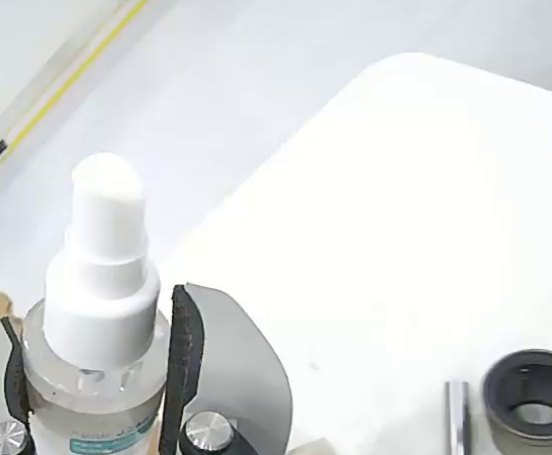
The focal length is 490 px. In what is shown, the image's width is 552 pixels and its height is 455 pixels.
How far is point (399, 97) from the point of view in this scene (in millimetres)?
560

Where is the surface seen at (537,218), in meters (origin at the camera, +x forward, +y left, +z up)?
(0.420, -0.191, 0.004)

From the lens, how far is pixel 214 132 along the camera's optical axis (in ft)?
5.938

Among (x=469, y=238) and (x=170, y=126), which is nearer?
(x=469, y=238)

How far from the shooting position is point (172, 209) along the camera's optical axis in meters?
1.677

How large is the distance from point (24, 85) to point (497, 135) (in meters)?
2.707

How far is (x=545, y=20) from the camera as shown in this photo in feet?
4.810

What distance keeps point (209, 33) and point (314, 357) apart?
6.792 feet

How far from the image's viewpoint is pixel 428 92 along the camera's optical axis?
54.6 centimetres

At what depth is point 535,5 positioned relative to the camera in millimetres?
1512

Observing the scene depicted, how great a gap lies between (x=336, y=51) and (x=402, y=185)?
138.3cm

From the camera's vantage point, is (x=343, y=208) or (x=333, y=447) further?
(x=343, y=208)

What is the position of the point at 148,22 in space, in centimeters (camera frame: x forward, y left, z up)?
(265.2, 69.1, 106.8)

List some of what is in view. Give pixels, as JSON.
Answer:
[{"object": "clear white-capped spray bottle", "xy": [97, 443]}]

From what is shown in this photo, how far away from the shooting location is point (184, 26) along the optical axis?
2403 mm

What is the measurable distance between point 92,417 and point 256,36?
2.077 meters

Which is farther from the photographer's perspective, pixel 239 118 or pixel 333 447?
pixel 239 118

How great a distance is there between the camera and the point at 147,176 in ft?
6.115
